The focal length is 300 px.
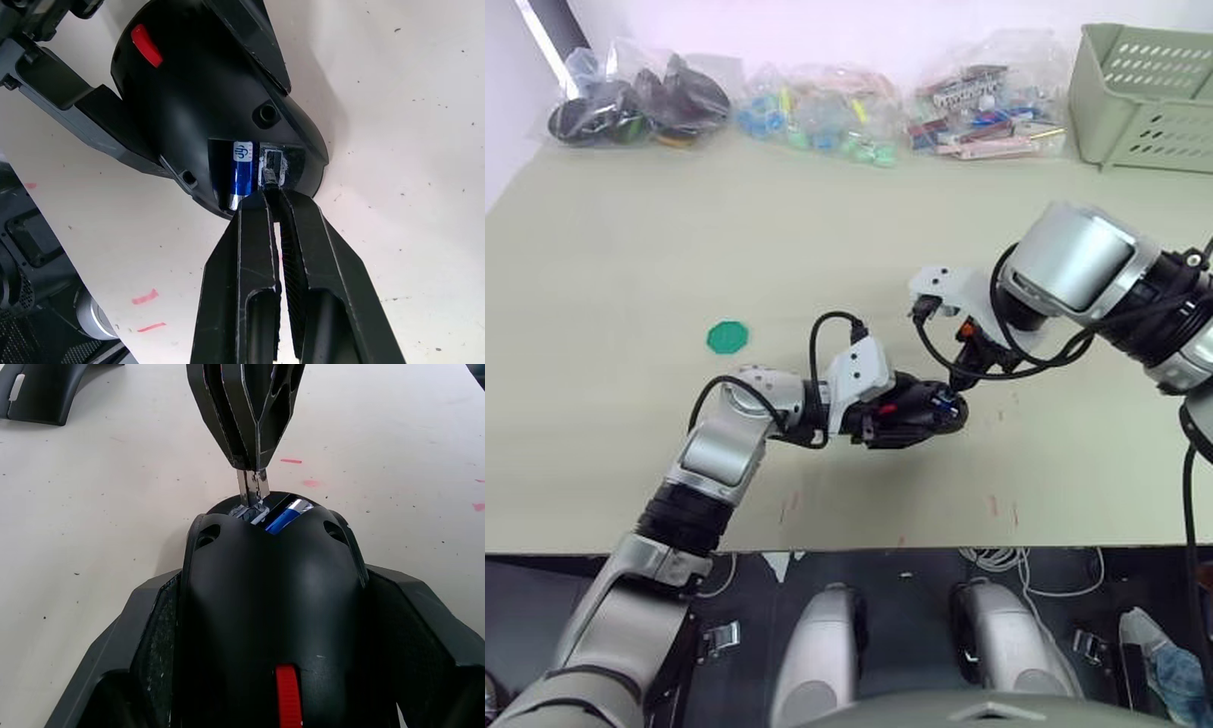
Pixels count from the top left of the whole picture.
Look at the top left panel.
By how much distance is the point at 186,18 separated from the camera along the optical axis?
106mm

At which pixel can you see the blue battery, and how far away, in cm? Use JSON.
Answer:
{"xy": [243, 171], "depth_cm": 11.3}

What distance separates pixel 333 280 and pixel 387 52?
0.293ft

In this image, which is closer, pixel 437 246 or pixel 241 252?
pixel 241 252

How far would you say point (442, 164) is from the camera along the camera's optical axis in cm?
11.3

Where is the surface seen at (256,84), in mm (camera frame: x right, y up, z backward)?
(5, 33, -102)

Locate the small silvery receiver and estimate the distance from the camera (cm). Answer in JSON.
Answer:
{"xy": [272, 169], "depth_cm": 11.2}

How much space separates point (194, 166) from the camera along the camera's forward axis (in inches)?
4.55

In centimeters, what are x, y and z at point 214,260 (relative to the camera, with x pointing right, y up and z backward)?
(-0.6, -1.9, -6.7)

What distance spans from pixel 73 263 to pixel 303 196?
163 mm

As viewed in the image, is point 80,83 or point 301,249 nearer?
point 301,249

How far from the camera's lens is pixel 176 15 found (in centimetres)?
10.7

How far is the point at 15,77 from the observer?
3.94 inches

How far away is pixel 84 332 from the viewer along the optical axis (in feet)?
1.210

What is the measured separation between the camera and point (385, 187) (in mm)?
122

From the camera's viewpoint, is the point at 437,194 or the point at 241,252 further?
the point at 437,194

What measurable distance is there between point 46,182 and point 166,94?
110 millimetres

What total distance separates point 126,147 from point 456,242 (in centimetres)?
13.9

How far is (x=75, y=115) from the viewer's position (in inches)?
4.17
